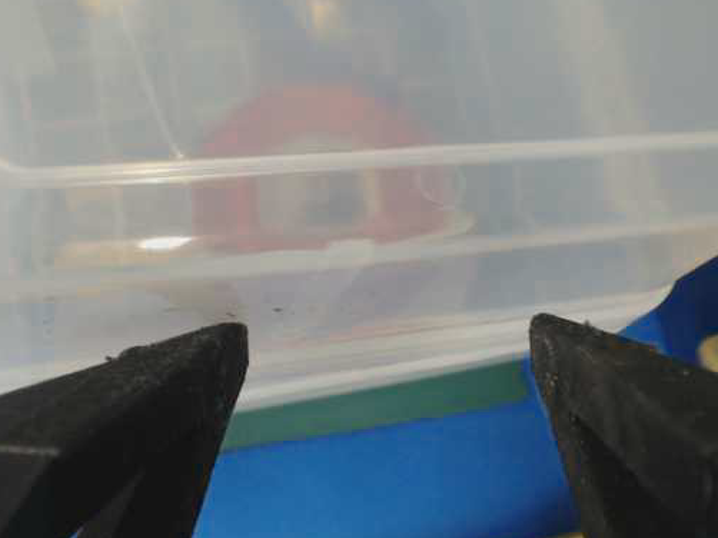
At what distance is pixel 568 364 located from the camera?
0.420 feet

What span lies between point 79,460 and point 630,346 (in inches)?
2.86

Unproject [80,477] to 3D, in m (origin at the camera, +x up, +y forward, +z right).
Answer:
(-0.021, 0.092, -0.027)

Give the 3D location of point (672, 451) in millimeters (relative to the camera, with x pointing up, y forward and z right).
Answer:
(-18, 91, 31)

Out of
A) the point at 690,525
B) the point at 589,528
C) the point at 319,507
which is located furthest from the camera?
the point at 319,507

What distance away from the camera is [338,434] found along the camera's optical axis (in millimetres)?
309

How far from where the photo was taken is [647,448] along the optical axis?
0.320 ft

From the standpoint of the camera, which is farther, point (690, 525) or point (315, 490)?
point (315, 490)

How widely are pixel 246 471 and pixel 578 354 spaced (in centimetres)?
19.8

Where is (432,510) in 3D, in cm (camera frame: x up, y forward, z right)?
(-7.9, 30.2, 2.4)

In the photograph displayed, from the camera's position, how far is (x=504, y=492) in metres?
0.304

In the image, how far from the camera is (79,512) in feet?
0.305

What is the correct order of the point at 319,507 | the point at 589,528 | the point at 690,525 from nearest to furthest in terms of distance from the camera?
the point at 690,525
the point at 589,528
the point at 319,507

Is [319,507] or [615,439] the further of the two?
[319,507]

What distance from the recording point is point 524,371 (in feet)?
1.046

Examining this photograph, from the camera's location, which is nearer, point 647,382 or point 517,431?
point 647,382

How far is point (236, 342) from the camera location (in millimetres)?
149

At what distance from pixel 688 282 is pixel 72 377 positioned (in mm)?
257

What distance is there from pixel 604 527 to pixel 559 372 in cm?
2.3

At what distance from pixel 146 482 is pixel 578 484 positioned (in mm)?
60

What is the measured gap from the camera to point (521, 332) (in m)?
0.267

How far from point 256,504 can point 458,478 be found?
6.6 centimetres

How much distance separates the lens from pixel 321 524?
29.9 cm
